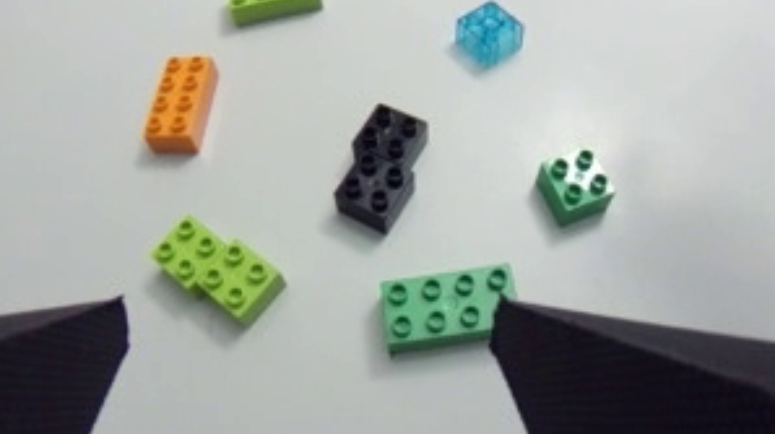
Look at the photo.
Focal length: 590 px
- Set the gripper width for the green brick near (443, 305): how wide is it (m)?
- Approximately 0.033 metres
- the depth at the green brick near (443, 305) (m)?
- Approximately 0.263 metres
